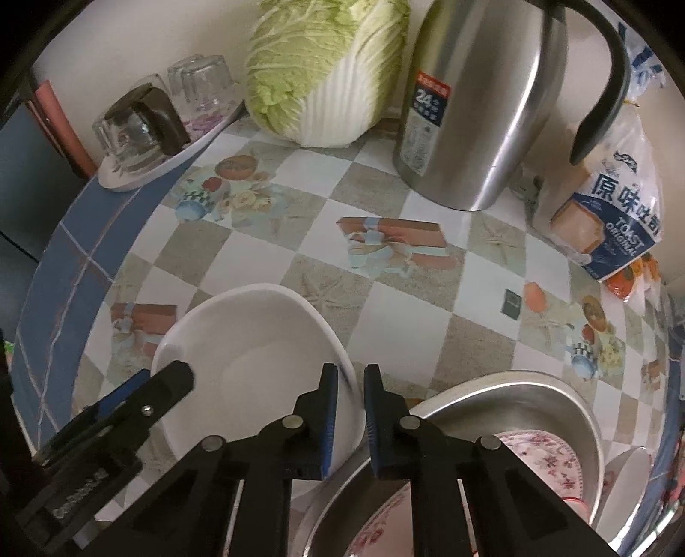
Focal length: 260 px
I'd like the distance from the camera to pixel x=519, y=291.
Options: 394 mm | 202 mm
202 mm
Checking: how far is pixel x=519, y=291 from pixel x=356, y=357?
Options: 86 mm | 158 mm
158 mm
the depth at pixel x=356, y=357?
Options: 84 mm | 182 mm
182 mm
How far off is pixel x=525, y=423 from pixel x=470, y=163?
Options: 398 mm | 200 mm
200 mm
